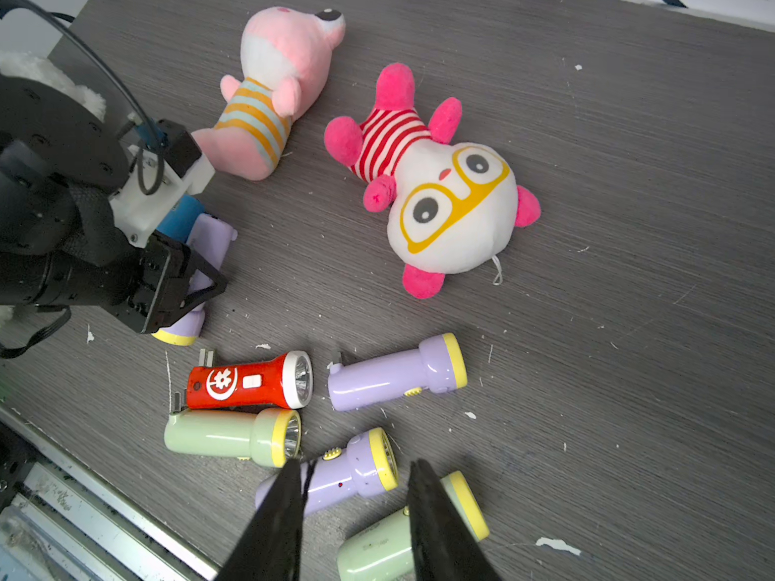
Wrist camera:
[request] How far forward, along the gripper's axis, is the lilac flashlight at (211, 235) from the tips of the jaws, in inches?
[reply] 10.2 inches.
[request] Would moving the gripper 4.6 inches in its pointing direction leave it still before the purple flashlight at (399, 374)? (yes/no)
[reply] Yes.
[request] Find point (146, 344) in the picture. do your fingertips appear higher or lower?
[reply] Lower.
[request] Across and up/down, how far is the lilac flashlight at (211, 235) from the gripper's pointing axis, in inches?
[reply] Left by 6.1 inches, down by 1.0 inches.
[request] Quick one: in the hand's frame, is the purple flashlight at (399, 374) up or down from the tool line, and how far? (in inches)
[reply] Down by 4.2 inches.
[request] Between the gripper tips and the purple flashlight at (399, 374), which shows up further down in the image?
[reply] The gripper tips.
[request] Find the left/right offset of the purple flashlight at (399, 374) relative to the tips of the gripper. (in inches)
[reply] Right by 1.1 inches.
